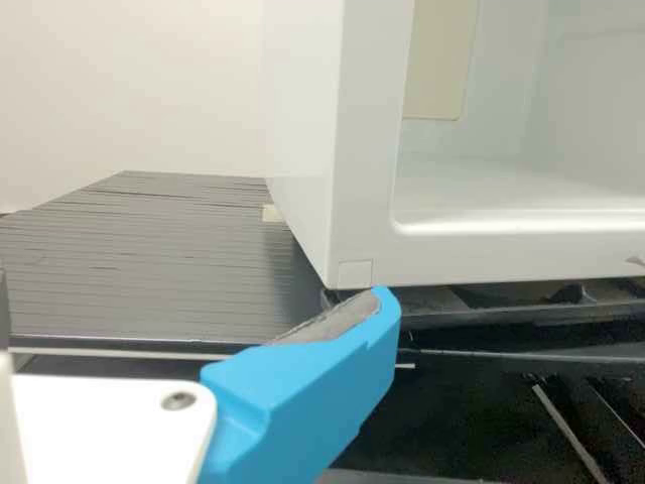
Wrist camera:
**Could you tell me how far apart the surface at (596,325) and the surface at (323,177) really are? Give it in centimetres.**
About 20.3 cm

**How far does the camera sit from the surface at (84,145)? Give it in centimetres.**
About 88.4 cm

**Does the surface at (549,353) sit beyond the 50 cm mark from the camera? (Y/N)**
N

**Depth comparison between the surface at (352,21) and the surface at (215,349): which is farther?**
The surface at (215,349)

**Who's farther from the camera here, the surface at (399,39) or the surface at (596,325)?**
The surface at (596,325)

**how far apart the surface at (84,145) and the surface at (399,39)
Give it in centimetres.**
About 84.4 cm

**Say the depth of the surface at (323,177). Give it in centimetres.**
About 24.2 cm

